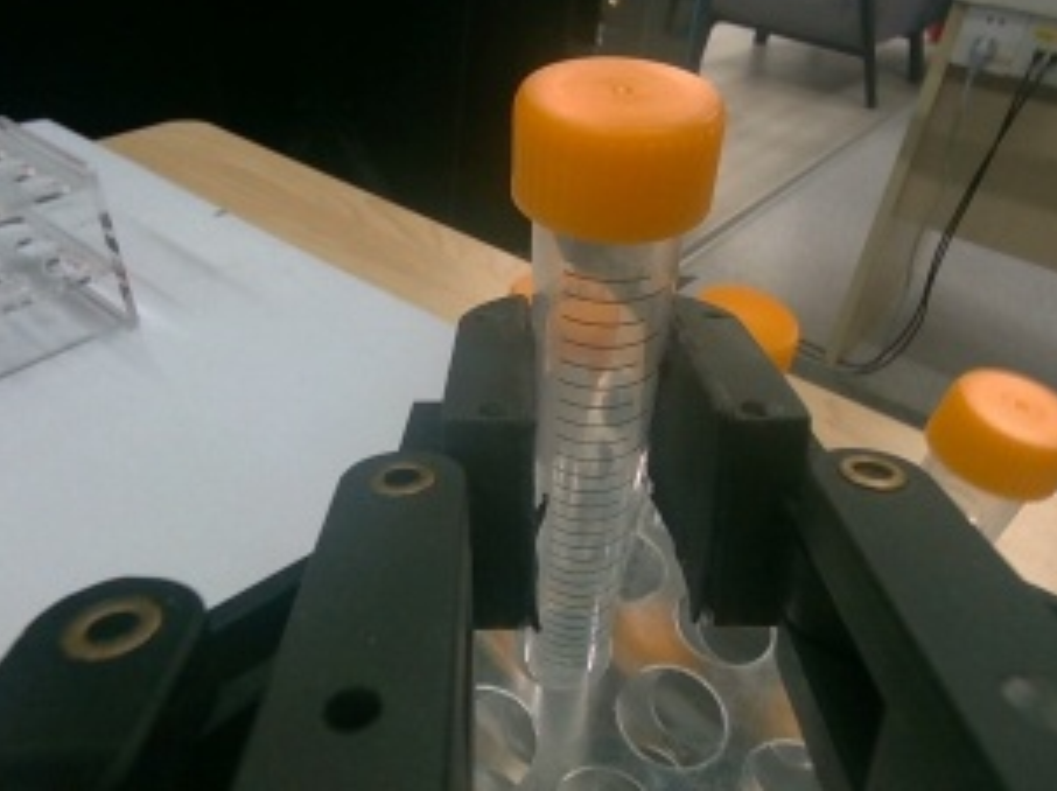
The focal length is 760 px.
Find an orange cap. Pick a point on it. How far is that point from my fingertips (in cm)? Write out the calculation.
Where the fingertips would meet: pixel (598, 415), depth ≈ 11.2 cm
Orange cap: pixel (617, 117), depth ≈ 6.8 cm
Ahead = object depth - fingertip depth = 6.8 - 11.2 = -4.4 cm
Right of the fingertips ≈ -0.2 cm
Down from the fingertips ≈ -2.9 cm
Distance = √(ahead² + right² + down²) = √((-4.4)² + (-0.2)² + (-2.9)²) = 5.3 cm
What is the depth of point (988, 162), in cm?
118.7
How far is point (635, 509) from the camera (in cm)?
10.3
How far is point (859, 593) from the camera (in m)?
0.062
